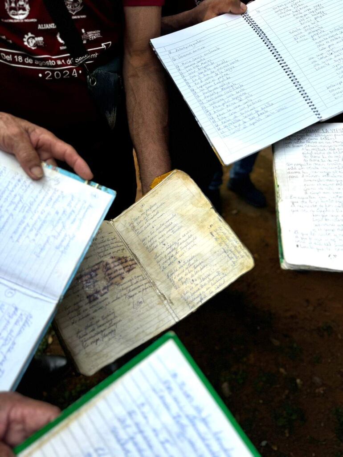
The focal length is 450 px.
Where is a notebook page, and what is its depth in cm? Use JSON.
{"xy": [234, 86], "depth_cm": 83.3}
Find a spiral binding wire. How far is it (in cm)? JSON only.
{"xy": [282, 63], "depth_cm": 84.6}
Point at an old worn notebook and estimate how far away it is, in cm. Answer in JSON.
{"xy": [149, 273], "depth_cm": 77.9}
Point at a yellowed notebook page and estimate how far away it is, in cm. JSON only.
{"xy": [109, 305], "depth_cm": 75.6}
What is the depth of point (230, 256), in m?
0.761
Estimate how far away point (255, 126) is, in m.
0.807
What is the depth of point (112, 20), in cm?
86.7
